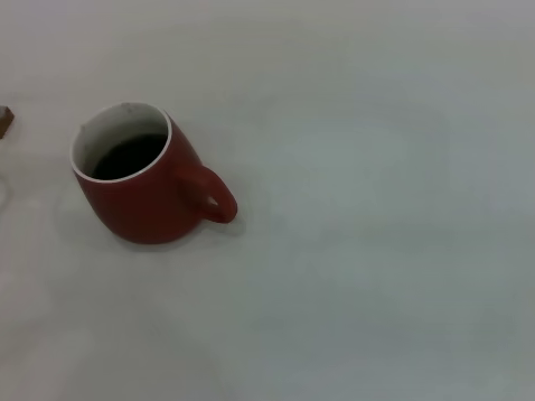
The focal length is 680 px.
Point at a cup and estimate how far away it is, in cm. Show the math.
Location: (135, 202)
Endpoints: (93, 117), (188, 233)
Apparent size = √((188 − 93)² + (233 − 117)²) = 150 px
Physical size ≈ 11.4 cm
Depth = focal length × physical size / apparent size = 680 × 11.4 / 150 = 51.7 cm
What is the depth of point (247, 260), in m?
0.554
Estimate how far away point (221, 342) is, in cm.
52.0
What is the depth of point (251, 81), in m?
0.648
